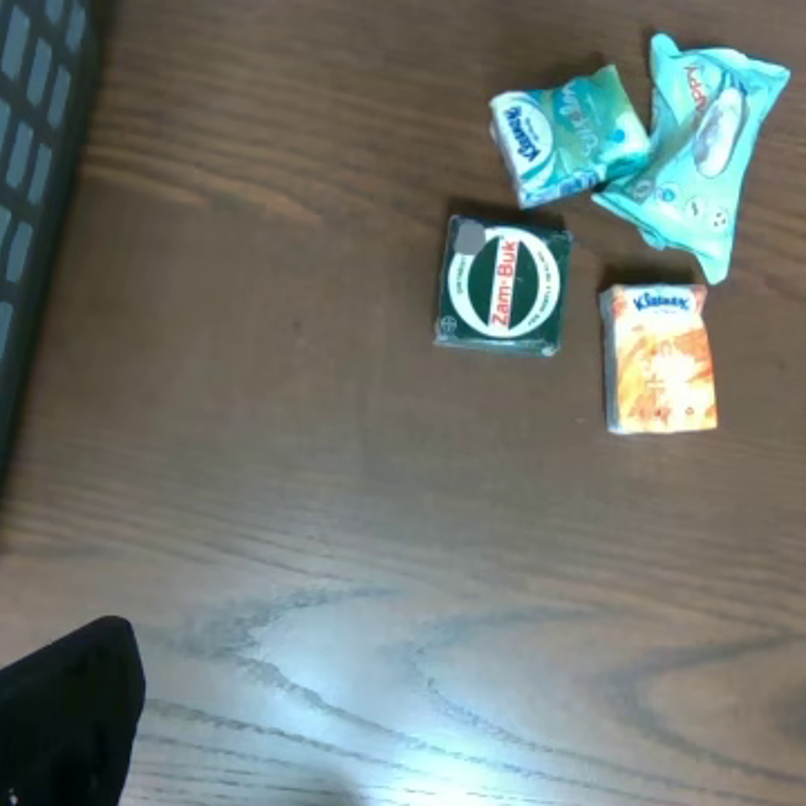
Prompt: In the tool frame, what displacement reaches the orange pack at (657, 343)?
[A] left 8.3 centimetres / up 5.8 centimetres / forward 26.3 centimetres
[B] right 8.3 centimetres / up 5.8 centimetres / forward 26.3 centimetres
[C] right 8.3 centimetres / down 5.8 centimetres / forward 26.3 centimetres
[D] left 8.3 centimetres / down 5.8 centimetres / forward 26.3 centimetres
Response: [C]

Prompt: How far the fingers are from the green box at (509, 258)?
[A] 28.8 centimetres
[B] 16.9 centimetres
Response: [A]

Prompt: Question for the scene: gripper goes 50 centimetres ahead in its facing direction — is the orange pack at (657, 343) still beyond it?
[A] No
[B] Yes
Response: [A]

